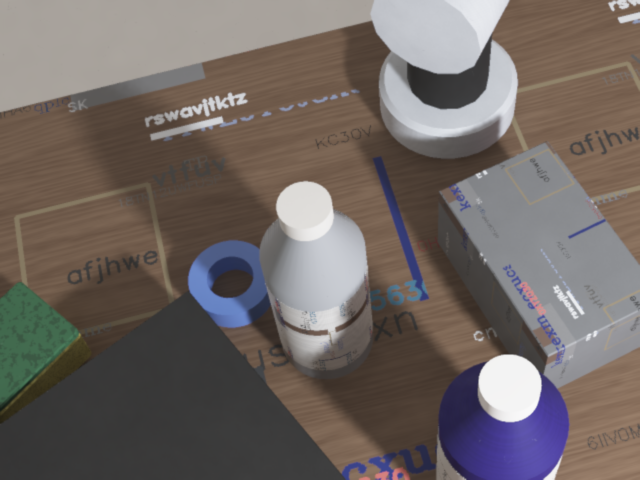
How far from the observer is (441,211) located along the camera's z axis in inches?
28.62

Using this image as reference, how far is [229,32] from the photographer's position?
2.06m

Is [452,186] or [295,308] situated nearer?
[295,308]

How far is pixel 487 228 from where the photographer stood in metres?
0.69

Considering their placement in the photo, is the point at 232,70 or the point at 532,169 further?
the point at 232,70

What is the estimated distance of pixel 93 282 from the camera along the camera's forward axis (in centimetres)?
77.6

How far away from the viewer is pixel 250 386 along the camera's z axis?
0.67 meters

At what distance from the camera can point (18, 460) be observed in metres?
0.66

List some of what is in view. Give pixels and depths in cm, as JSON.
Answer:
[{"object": "box", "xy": [543, 264], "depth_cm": 67.9}]

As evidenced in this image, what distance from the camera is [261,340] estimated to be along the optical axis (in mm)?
743

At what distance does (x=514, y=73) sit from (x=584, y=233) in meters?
0.16

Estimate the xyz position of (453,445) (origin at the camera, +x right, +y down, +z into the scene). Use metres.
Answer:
(0.069, 0.107, 0.573)

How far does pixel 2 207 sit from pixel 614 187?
444 millimetres

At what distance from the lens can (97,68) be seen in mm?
2038

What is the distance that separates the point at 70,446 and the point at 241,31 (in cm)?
148.2

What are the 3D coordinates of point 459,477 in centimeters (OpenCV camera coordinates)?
(7.5, 12.7, 59.0)

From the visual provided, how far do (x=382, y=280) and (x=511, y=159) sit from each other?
0.12 m
